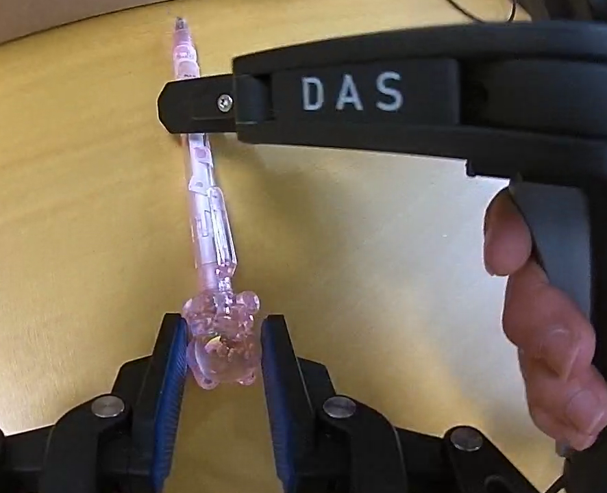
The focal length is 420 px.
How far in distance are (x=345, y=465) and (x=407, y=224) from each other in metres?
0.134

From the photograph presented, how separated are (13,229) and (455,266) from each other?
18.6cm

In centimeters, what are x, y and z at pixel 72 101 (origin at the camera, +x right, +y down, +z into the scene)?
(-8.7, -5.6, 13.8)

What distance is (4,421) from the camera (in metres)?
0.094

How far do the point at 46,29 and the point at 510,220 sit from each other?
0.189 metres

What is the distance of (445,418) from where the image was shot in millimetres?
163

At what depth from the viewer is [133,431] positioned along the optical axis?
0.070 m

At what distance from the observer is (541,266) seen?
0.306ft

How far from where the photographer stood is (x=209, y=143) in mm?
159

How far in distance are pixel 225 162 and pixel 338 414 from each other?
0.109 m

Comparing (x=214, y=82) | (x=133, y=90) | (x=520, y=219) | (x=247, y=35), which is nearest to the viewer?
(x=520, y=219)

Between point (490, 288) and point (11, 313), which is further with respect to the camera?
point (490, 288)

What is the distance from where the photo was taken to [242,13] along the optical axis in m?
0.198

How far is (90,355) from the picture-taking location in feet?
0.372

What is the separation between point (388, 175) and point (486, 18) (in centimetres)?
30.0

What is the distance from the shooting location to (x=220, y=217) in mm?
136

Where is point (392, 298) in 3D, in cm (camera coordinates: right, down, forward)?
(3.7, 2.1, 17.1)

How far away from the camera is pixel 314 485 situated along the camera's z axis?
0.070m

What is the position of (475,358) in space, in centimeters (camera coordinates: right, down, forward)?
(8.1, 5.2, 18.0)

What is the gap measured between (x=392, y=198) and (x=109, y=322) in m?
0.132

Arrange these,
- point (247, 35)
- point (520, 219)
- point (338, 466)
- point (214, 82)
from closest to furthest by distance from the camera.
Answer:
1. point (338, 466)
2. point (520, 219)
3. point (214, 82)
4. point (247, 35)

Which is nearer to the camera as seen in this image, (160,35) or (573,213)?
(573,213)

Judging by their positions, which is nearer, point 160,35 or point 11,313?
point 11,313
